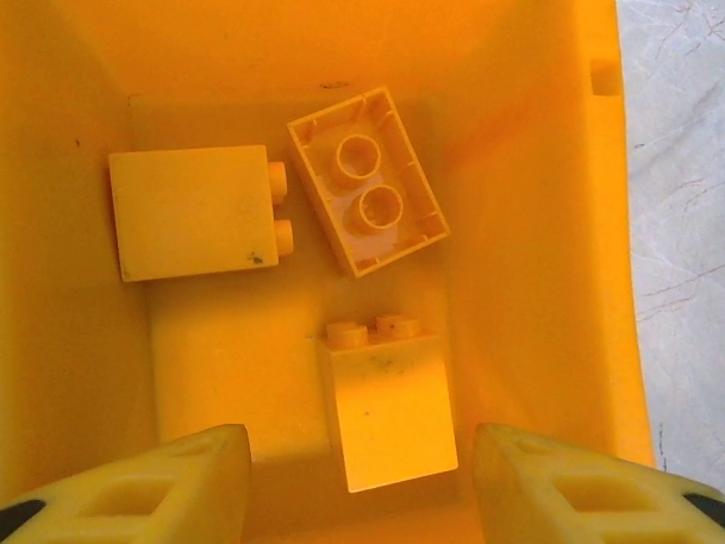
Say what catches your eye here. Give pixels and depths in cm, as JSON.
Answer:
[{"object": "yellow bin", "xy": [555, 224], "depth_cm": 11.1}]

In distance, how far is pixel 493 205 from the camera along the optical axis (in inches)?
5.40

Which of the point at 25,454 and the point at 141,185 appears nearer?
the point at 25,454

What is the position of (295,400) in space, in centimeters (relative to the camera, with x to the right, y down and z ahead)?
(-2.2, 4.2, 15.3)

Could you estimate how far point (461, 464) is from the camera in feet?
0.536

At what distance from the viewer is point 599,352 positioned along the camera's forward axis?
0.334ft

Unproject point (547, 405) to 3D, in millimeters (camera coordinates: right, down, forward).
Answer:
(49, 35, 124)

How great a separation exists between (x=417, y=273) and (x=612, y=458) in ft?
0.313

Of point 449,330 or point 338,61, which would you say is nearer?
point 338,61

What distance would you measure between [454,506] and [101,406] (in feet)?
0.388

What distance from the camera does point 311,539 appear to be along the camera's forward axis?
0.491ft

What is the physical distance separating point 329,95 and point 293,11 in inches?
1.56

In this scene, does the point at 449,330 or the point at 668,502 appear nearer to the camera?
the point at 668,502

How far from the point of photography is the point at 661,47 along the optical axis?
0.184m

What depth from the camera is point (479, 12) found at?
0.122 metres

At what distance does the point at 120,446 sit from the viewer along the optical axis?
0.115 meters

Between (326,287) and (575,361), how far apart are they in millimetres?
78

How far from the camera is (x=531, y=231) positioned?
0.121m
